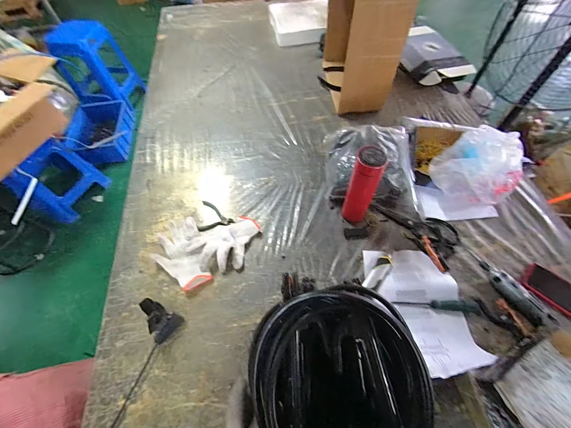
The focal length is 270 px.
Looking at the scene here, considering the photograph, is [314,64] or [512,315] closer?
[512,315]

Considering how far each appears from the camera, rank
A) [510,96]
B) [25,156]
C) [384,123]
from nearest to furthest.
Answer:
1. [384,123]
2. [510,96]
3. [25,156]

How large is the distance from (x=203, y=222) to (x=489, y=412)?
2.470 feet

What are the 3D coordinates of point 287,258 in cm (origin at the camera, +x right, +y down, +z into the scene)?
(0.6, 11.7, 69.8)

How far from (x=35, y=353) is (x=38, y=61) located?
59.14 inches

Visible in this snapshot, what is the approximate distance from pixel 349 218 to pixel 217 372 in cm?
48.7

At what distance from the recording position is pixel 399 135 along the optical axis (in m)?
0.84

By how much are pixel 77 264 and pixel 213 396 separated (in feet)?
4.63

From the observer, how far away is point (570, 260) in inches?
27.08

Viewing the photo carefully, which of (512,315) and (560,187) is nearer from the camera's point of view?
(512,315)

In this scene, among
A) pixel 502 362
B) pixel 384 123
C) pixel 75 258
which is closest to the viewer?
pixel 502 362

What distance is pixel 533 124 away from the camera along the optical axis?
1.95 meters

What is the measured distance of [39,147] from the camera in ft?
4.71

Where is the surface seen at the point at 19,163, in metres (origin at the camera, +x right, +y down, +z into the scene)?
(-1.358, -0.260, 1.365)

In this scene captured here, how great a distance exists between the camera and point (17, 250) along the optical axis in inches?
61.52

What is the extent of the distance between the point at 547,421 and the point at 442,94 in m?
1.01

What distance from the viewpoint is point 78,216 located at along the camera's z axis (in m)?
1.66

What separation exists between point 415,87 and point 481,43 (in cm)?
141.2

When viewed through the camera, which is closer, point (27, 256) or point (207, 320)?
point (207, 320)

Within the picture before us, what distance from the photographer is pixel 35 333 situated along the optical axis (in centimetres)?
132.2

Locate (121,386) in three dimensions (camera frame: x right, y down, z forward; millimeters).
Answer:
(-344, 364, 563)

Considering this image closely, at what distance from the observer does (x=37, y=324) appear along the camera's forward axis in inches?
52.89

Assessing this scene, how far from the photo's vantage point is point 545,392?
48.6 centimetres
